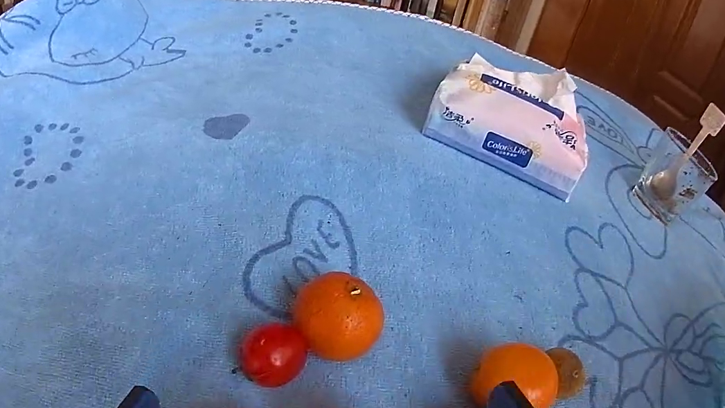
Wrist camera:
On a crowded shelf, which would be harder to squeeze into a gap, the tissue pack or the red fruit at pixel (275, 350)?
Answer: the tissue pack
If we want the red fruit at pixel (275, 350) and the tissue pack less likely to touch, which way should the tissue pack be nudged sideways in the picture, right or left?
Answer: right
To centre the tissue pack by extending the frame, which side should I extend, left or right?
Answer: right
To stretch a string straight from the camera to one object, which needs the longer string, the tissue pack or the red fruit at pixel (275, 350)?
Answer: the tissue pack
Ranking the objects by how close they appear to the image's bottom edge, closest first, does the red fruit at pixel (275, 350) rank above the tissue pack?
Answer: yes
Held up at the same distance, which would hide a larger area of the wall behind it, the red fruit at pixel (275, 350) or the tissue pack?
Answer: the tissue pack
